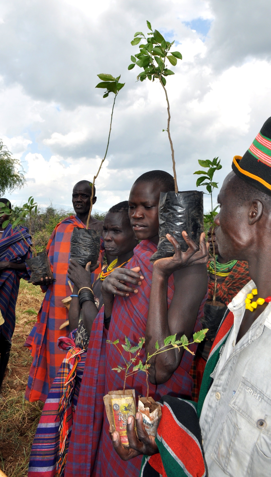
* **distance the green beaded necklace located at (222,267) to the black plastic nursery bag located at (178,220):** 1.29 m
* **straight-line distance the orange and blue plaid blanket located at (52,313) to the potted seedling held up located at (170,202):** 1.53 m
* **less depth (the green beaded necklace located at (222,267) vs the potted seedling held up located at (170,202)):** The potted seedling held up
